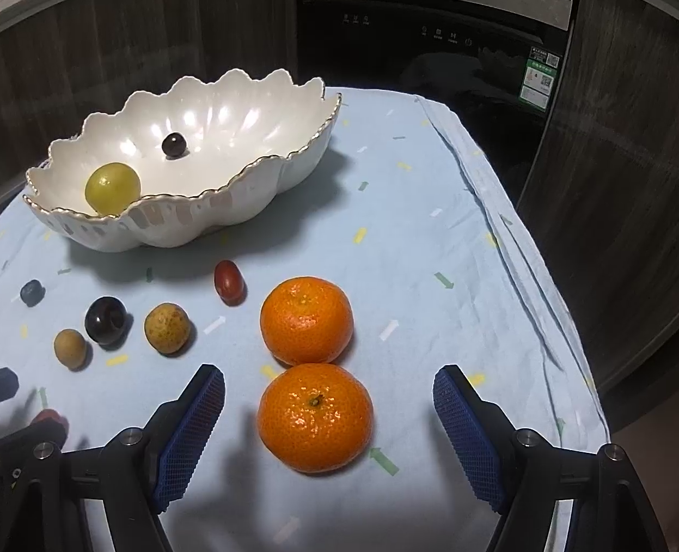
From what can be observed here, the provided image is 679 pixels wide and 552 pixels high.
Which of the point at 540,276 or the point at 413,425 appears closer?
the point at 413,425

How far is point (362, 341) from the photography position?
17.1 centimetres

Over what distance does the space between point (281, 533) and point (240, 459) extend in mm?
38

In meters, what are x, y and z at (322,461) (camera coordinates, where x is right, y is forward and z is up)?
(-0.006, 0.110, -0.068)

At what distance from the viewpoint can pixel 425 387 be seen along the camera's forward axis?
0.152 metres

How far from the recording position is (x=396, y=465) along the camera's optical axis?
127 millimetres

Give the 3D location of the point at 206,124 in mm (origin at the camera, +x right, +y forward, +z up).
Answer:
(-149, 329, 171)

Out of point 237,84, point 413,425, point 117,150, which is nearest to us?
point 413,425

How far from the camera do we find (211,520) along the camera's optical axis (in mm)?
105

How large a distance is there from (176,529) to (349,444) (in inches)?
3.42

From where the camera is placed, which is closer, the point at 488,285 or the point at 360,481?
the point at 360,481

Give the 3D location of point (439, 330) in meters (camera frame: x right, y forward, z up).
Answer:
(0.054, 0.174, -0.029)

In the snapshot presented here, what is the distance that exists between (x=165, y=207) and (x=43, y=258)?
0.180m

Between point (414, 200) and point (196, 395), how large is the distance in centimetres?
21.7

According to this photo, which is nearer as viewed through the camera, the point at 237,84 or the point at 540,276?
the point at 540,276

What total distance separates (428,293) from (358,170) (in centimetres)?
14.5

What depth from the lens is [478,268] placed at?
0.204 meters

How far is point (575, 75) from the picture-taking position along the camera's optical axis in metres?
0.278

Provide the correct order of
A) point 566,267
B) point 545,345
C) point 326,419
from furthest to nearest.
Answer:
point 566,267 → point 545,345 → point 326,419

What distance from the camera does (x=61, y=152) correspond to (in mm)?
228

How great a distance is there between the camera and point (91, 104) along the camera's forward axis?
1.531 feet

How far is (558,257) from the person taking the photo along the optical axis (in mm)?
428

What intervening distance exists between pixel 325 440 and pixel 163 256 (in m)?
0.173
